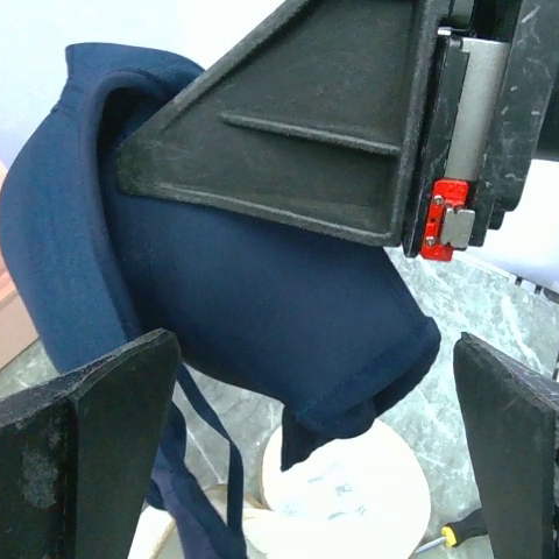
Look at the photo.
From the viewpoint of this photo, the fabric at pixel [285, 305] is 15 cm away.
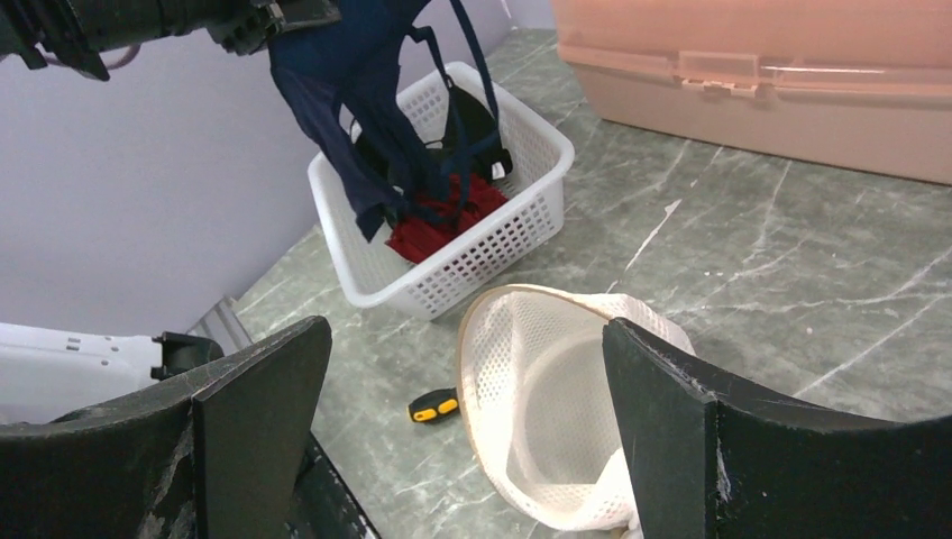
From the viewpoint of this photo, the screwdriver at pixel [435, 404] is 45 cm away.
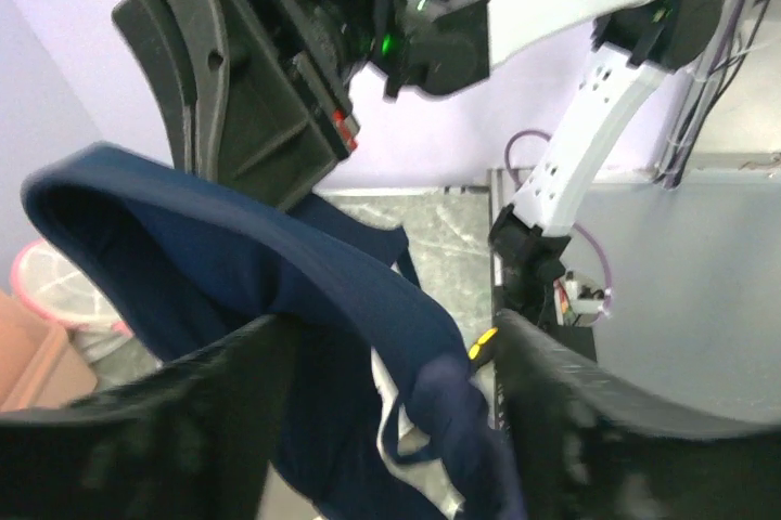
From the viewpoint of this photo, the fabric at pixel [202, 262] is 13 cm away.
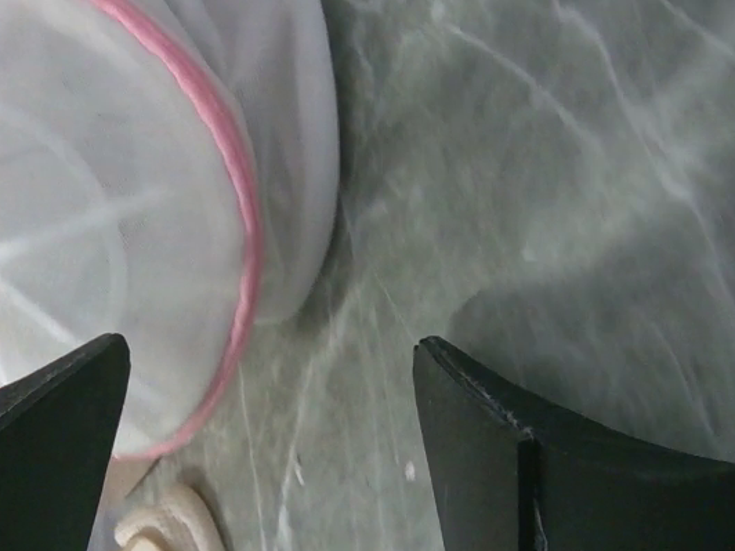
From the viewpoint of this photo, the laundry bag at pixel [82, 97] is 16 cm away.
